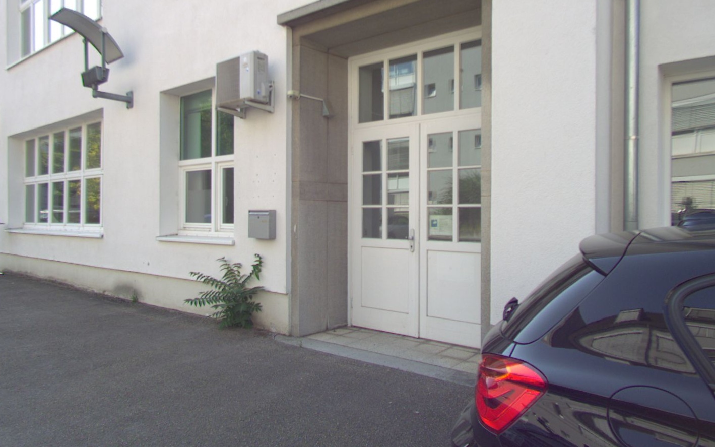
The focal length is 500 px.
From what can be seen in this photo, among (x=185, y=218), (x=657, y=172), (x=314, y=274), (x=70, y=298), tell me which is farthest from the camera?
(x=70, y=298)

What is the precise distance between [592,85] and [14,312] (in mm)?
7859

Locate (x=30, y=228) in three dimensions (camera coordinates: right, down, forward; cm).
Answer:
(-743, 12, 1106)

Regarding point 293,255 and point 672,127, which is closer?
point 672,127

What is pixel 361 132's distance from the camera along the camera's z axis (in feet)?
19.6

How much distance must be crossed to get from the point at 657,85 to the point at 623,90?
234mm

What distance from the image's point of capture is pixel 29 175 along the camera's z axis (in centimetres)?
1160

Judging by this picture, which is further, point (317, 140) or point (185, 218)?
point (185, 218)

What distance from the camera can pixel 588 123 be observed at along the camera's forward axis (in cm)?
369

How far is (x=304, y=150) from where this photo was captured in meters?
5.60

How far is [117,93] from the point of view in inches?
311

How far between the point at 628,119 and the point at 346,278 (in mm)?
3336

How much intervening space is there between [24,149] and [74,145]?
1.15m

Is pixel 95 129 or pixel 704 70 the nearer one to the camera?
pixel 704 70

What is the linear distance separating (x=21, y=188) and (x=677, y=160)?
41.8 ft

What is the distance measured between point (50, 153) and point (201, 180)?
7609 millimetres

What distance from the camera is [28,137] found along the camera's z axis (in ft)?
36.6

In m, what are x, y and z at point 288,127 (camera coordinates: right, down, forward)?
(-0.77, -1.05, 5.58)

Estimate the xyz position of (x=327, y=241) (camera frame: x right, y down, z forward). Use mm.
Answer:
(-363, 201, 5849)

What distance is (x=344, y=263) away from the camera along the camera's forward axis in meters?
6.06

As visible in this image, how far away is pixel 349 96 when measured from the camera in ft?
19.9

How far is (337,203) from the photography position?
5.99m

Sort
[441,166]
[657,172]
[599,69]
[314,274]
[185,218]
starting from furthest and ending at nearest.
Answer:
[185,218] → [314,274] → [441,166] → [657,172] → [599,69]
